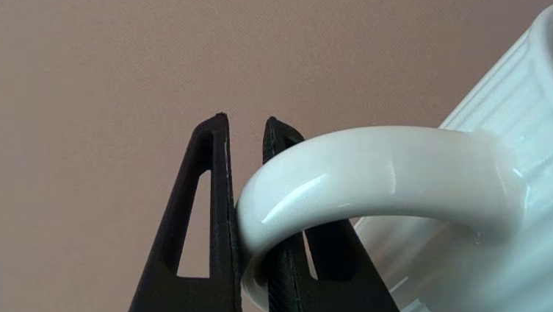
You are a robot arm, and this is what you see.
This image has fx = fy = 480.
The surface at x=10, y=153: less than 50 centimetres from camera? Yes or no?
Yes.

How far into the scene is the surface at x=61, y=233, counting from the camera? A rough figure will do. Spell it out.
Twenty-nine centimetres.

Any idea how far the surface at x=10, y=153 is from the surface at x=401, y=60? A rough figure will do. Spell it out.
Twenty-four centimetres.

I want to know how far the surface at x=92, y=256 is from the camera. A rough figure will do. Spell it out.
Thirty centimetres.

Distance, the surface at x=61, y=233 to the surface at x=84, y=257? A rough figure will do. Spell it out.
Two centimetres.

